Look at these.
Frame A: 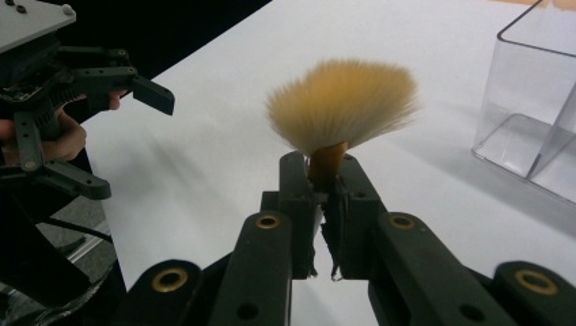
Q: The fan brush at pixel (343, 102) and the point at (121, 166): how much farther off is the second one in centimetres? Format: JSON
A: {"value_cm": 30.0}
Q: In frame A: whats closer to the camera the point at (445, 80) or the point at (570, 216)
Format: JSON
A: {"value": "point at (570, 216)"}
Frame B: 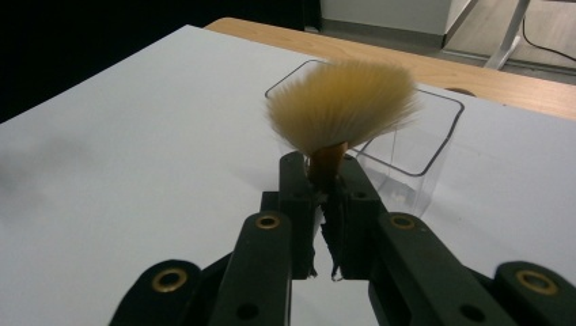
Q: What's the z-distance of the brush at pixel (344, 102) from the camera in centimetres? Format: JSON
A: {"value_cm": 7.7}
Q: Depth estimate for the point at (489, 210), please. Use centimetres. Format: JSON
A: {"value_cm": 24.4}
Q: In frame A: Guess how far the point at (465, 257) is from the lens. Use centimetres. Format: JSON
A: {"value_cm": 19.2}
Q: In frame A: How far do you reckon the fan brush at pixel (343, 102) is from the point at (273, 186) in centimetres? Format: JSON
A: {"value_cm": 20.8}
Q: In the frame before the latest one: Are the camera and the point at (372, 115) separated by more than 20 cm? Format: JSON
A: {"value": false}
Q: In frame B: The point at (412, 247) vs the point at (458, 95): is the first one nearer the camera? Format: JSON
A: {"value": true}
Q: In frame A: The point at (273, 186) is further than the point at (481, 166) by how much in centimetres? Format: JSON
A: {"value_cm": 5.1}
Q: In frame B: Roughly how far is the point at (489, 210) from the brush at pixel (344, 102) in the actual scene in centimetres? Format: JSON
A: {"value_cm": 23.3}
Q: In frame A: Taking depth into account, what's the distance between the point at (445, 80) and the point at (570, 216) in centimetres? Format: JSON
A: {"value_cm": 15.9}
